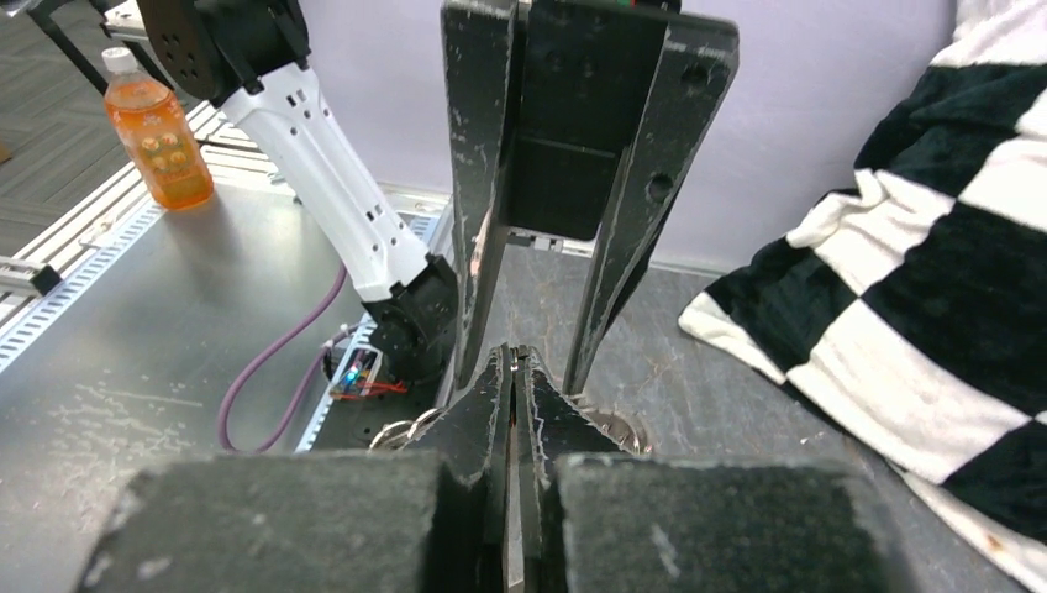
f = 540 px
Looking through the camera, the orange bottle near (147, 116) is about 64.4 centimeters away.
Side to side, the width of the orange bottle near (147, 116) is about 8.1 centimeters.
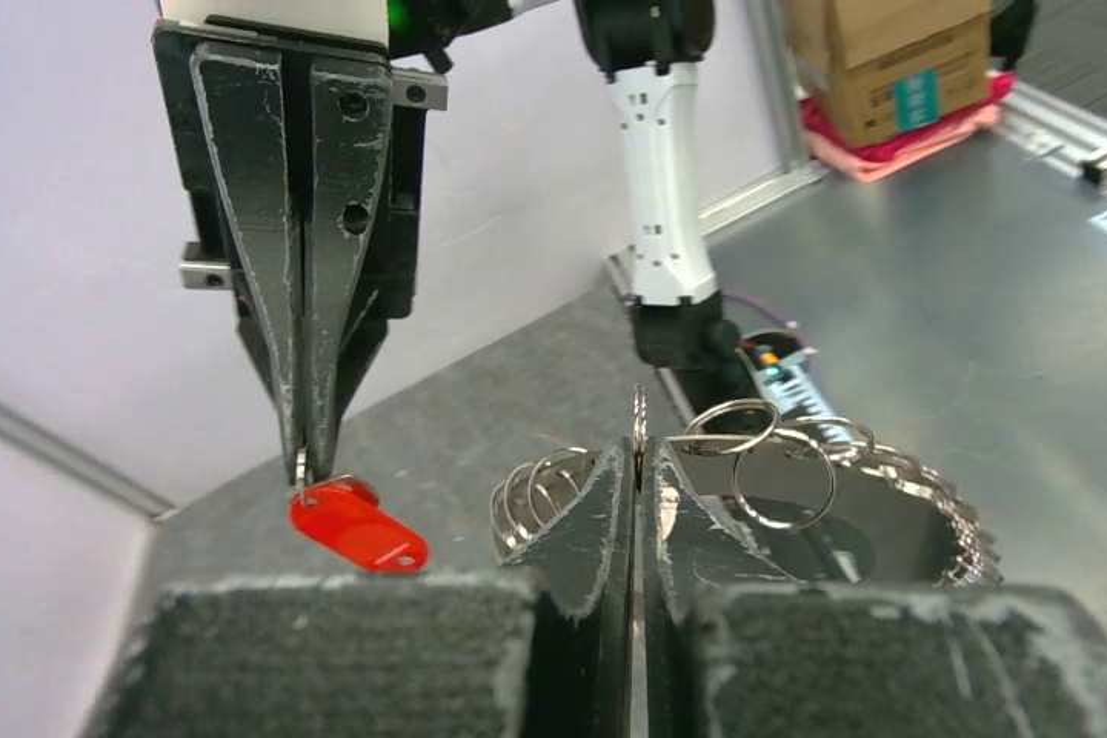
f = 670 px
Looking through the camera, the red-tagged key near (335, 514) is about 19.7 centimeters away.
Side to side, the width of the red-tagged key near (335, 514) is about 2.0 centimeters.
